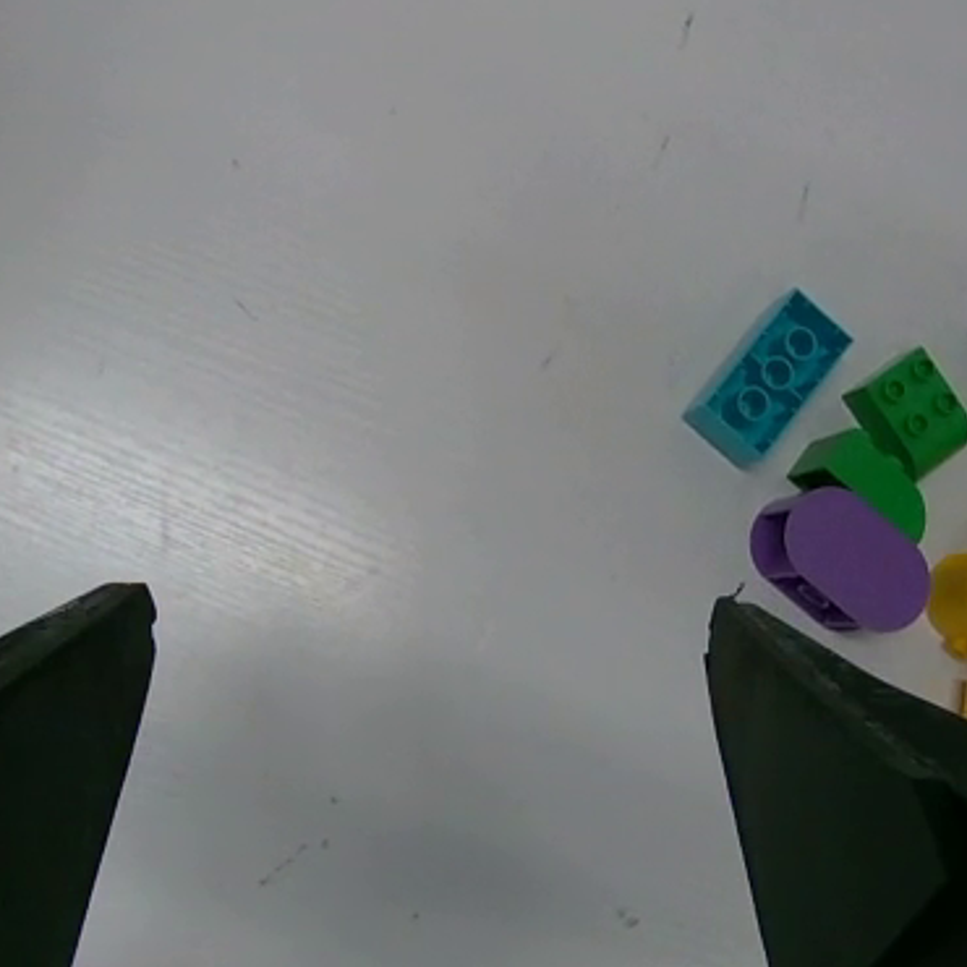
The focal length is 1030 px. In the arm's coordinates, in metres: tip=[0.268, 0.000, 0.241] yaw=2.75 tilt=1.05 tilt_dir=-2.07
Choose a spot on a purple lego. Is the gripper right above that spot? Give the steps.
Purple lego: pixel (821, 544)
Where the gripper would land: (329, 645)
Error right in the image ≈ 0.176 m
Error up in the image ≈ 0.037 m
Image right, in the arm's axes = (cos(yaw), sin(yaw)) = (cos(2.75), sin(2.75)) = (-0.924, 0.382)
Image up, in the arm's axes = (-sin(yaw), cos(yaw)) = (-0.382, -0.924)
Move = error right * image right + error up * image up = 0.176 * (-0.924, 0.382) + 0.037 * (-0.382, -0.924) = (-0.177, 0.033) m
New position = tip + move = (0.268, 0.000) + (-0.177, 0.033) = (0.091, 0.033) m
Distance to move = sqrt((-0.177)^2 + 0.033^2) = 0.180 m
Lined up (within 0.02 m)? 0.180 >= 0.02, so no
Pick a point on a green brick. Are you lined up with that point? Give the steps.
Green brick: pixel (845, 458)
Where the gripper would land: (329, 645)
Error right in the image ≈ 0.187 m
Error up in the image ≈ 0.069 m
Image right, in the arm's axes = (cos(yaw), sin(yaw)) = (cos(2.75), sin(2.75)) = (-0.924, 0.382)
Image up, in the arm's axes = (-sin(yaw), cos(yaw)) = (-0.382, -0.924)
Move = error right * image right + error up * image up = 0.187 * (-0.924, 0.382) + 0.069 * (-0.382, -0.924) = (-0.199, 0.008) m
New position = tip + move = (0.268, 0.000) + (-0.199, 0.008) = (0.069, 0.008) m
Distance to move = sqrt((-0.199)^2 + 0.008^2) = 0.199 m
Lined up (within 0.02 m)? 0.199 >= 0.02, so no
